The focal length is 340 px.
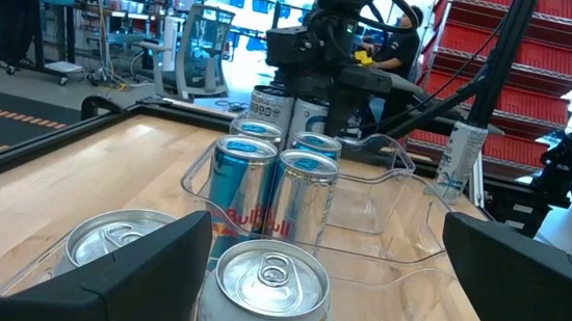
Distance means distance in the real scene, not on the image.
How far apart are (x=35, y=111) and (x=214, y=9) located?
1577 mm

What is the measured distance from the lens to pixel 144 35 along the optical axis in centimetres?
384.9

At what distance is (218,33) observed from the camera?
2.297 meters

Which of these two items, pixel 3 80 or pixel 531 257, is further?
pixel 3 80

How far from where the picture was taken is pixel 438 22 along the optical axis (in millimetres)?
2164

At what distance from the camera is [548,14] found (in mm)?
1669

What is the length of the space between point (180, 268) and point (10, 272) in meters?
0.299

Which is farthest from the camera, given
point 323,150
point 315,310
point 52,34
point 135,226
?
point 52,34

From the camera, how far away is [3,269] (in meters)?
0.291

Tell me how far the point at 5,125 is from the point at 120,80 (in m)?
1.470

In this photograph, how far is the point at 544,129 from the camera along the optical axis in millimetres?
1692

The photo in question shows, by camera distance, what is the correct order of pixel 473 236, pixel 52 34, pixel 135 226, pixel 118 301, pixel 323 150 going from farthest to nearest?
pixel 52 34, pixel 323 150, pixel 135 226, pixel 473 236, pixel 118 301

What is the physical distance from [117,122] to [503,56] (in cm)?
75.3

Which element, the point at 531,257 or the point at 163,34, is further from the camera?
the point at 163,34

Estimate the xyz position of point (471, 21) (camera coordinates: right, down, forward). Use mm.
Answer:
(1142, -856, 2014)

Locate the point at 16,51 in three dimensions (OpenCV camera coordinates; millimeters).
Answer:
(-2608, -1056, 3396)

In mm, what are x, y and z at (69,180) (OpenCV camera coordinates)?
(-275, 25, 439)

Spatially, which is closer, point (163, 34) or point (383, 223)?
point (383, 223)

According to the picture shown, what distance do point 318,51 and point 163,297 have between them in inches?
13.45

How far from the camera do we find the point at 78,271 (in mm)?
67

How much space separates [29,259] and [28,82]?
3674 millimetres

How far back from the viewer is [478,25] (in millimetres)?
2019

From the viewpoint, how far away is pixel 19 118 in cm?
238.2
